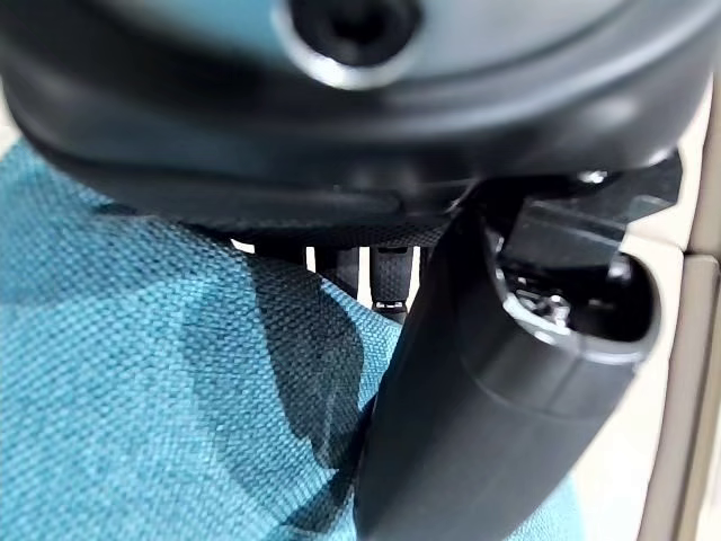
the point at (196,357) distance to camera (inches)	3
the point at (528,462) depth estimate (inches)	3
camera range to the point at (279,418) (inches)	3
sensor-to-point at (44,318) distance (inches)	3
